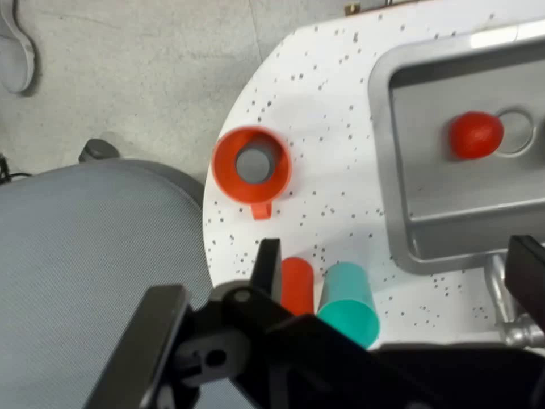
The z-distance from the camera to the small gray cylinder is 11.0 inches.
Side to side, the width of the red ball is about 1.7 inches.
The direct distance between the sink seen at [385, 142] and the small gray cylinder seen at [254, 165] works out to 4.0 inches.
